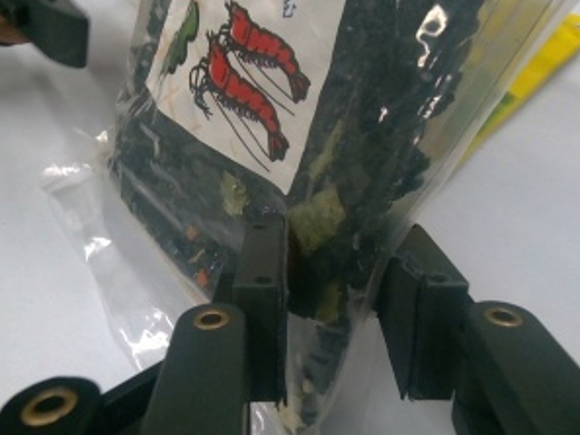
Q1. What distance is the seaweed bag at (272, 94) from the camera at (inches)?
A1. 4.5

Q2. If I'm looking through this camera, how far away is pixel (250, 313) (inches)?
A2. 2.8

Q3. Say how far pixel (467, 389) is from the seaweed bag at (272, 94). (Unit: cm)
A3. 8.3

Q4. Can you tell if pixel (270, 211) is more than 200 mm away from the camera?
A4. No.

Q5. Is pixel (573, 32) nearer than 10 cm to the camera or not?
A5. No.

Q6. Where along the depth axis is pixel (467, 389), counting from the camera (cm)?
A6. 6.9

